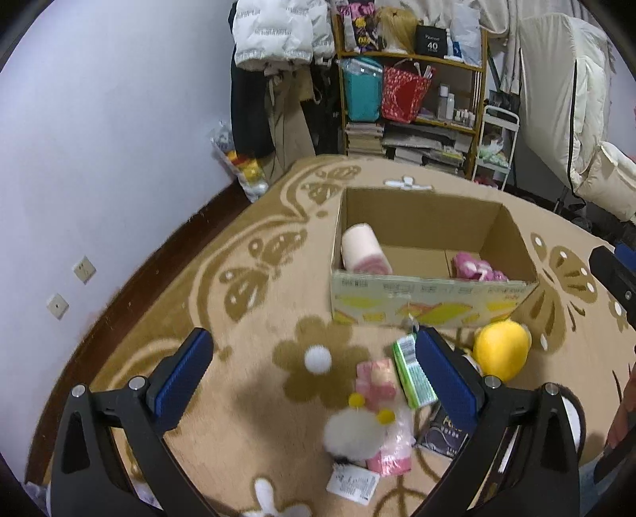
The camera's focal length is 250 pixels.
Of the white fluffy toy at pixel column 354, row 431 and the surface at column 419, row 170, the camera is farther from the surface at column 419, row 170.
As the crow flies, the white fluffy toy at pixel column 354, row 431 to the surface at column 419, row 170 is 0.61 m.
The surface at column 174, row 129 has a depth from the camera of 0.87 m.
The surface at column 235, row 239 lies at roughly 0.45 m from the camera.
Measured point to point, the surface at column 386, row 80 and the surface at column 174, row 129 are 0.98 m apart.
